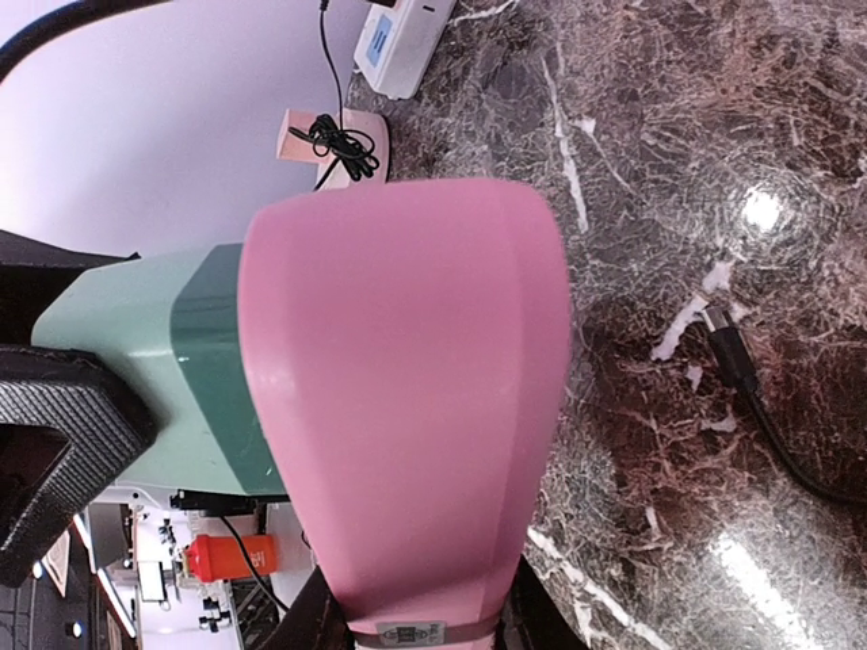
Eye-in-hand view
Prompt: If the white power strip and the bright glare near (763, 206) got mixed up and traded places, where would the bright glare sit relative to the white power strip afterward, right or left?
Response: Left.

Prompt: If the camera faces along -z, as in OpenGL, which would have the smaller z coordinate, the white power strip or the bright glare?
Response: The white power strip.

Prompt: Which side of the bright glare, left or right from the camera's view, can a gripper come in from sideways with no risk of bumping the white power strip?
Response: Right.

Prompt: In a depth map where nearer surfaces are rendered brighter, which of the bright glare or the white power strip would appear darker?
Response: The white power strip.

